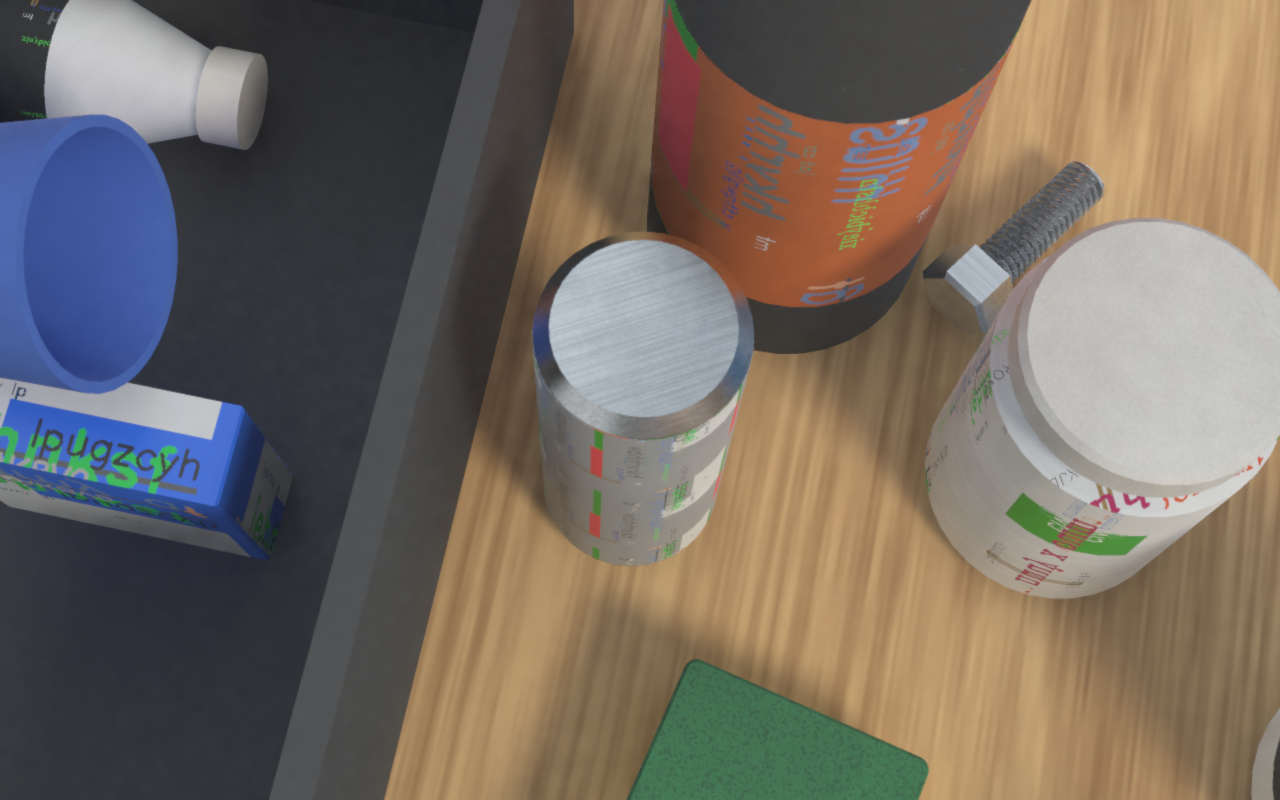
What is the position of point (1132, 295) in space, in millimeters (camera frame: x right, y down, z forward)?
(123, -26, 449)

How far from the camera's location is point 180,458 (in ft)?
1.536

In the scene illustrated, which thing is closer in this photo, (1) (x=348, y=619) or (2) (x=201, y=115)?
(1) (x=348, y=619)

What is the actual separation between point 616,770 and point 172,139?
247 mm

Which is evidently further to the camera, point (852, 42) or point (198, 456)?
point (198, 456)

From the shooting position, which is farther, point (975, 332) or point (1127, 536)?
point (975, 332)

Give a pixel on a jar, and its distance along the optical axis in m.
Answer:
(1108, 407), 0.440 m

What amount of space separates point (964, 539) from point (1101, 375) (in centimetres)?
10.3

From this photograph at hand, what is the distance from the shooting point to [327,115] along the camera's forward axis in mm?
588

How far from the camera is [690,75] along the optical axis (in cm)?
44.4

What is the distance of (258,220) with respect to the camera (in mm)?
575

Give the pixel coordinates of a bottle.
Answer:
(126, 72)

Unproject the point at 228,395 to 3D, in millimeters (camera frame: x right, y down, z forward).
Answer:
(-127, -1, 556)

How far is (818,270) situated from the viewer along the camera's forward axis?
1.657ft

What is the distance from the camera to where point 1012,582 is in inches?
21.02

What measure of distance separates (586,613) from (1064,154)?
8.66 inches

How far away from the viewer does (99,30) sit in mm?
542

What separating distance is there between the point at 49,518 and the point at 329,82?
0.167 metres

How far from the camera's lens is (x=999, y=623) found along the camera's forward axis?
1.781ft
